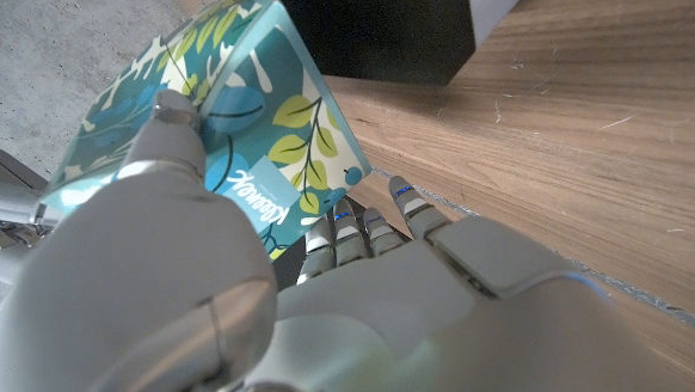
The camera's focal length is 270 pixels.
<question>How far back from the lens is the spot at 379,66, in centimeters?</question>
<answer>15.2cm</answer>
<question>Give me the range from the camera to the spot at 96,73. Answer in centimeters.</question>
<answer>66.6cm</answer>
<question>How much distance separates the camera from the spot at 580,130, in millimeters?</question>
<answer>183mm</answer>
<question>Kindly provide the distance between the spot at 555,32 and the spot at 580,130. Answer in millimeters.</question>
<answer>66mm</answer>
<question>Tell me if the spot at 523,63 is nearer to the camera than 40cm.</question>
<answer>yes</answer>
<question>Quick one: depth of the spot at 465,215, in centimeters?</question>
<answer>38.6cm</answer>
